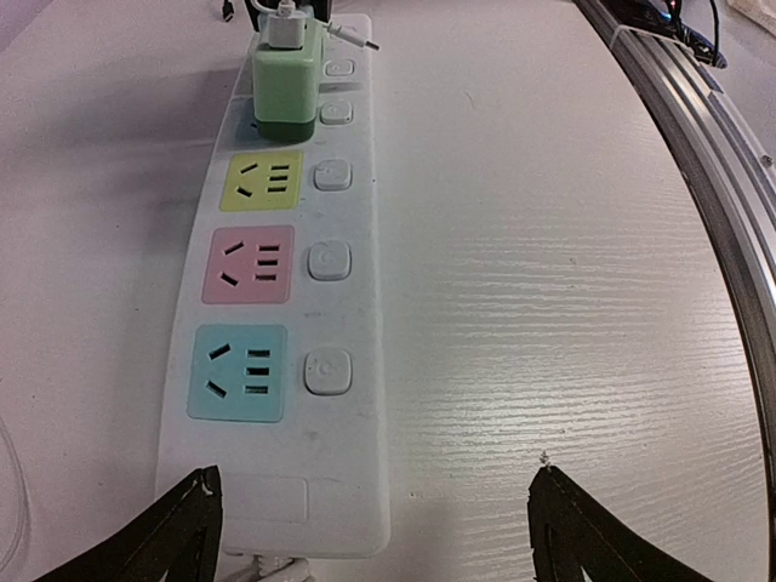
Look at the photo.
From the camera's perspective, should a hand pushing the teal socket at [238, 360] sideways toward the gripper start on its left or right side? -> left
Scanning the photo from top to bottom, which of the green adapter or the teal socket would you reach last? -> the teal socket
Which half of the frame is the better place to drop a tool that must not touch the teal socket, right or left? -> right
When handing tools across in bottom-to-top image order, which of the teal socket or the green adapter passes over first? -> the teal socket
